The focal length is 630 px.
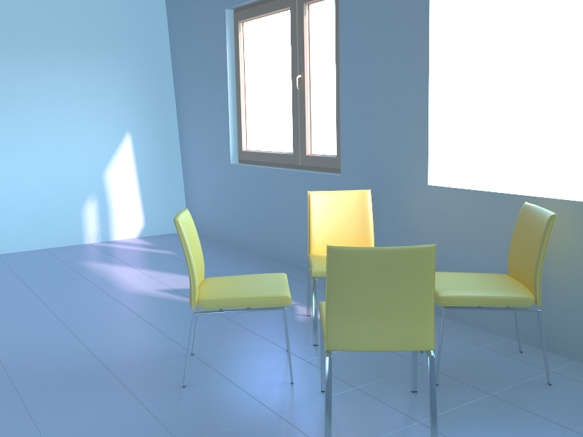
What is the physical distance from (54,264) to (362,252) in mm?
3561

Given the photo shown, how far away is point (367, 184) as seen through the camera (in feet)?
12.7

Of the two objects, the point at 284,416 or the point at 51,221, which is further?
the point at 51,221

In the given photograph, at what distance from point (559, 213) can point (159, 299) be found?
2.32m

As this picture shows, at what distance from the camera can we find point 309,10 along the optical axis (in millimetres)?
4310

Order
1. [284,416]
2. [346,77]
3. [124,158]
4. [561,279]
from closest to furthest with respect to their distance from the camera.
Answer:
1. [284,416]
2. [561,279]
3. [346,77]
4. [124,158]

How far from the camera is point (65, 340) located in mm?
3196

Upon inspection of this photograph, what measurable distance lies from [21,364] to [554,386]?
7.63 ft

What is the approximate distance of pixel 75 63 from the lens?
5540 millimetres

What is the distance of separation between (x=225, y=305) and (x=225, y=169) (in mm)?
2903

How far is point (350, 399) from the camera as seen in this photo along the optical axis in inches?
98.3

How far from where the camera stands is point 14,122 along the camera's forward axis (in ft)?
17.2

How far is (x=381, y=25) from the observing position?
361cm

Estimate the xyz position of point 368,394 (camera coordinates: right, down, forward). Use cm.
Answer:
(31, 70, 254)

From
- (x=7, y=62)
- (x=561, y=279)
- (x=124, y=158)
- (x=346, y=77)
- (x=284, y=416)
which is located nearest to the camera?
(x=284, y=416)

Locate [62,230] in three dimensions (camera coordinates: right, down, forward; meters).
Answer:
(-2.03, 0.10, 5.52)

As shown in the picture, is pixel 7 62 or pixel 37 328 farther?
pixel 7 62

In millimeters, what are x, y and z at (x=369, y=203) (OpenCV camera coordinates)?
(421, -79, 3399)

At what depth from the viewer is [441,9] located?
3350mm

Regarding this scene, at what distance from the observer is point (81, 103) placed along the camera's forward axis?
18.3 feet

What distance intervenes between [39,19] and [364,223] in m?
3.70

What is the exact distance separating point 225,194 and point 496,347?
9.69ft

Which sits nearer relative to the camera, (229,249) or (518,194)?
(518,194)
